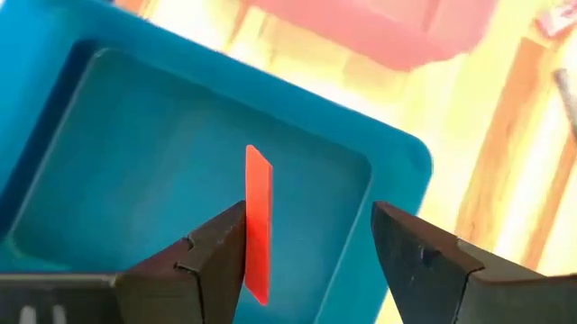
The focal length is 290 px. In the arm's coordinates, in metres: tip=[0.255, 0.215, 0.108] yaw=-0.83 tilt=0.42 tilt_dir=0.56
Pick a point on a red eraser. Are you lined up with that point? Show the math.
Red eraser: at (259, 220)
Going straight down, the gripper lands at: (292, 198)
Gap right in the picture ~ -0.021 m
Gap up in the picture ~ 0.000 m
Picture right, in the arm's axes = (cos(yaw), sin(yaw)) = (cos(-0.83), sin(-0.83)) = (0.675, -0.738)
Picture up, in the arm's axes = (-sin(yaw), cos(yaw)) = (0.738, 0.675)
Move = gap right * picture right + gap up * picture up = -0.021 * (0.675, -0.738) + 0.000 * (0.738, 0.675) = (-0.014, 0.015) m
New position = tip + move = (0.255, 0.215) + (-0.014, 0.015) = (0.241, 0.230) m
Length of the move = sqrt((-0.014)**2 + 0.015**2) = 0.021 m
Lined up (within 0.02 m)? 0.021 >= 0.02, so no
